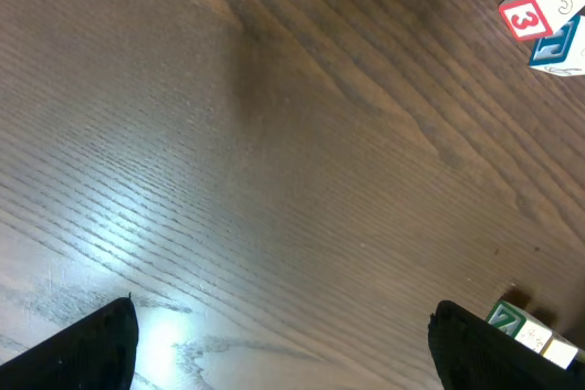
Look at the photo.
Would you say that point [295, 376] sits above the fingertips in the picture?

No

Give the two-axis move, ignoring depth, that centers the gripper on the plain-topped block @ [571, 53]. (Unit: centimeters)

Right by 18.8 centimetres / up by 5.2 centimetres

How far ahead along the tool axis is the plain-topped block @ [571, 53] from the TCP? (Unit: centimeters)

17.8 centimetres

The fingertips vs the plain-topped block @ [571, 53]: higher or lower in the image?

Lower

